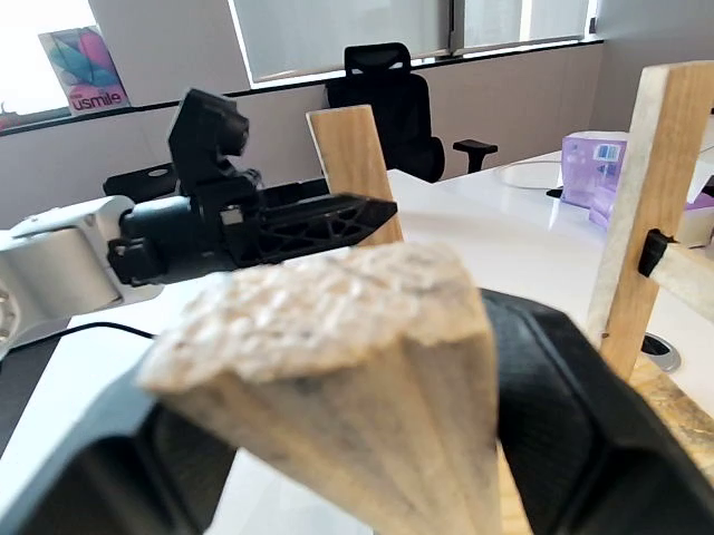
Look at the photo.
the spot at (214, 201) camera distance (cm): 18.2
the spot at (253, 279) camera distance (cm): 7.4
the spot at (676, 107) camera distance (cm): 18.1
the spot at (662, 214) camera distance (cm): 20.4
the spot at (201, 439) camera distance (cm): 6.4
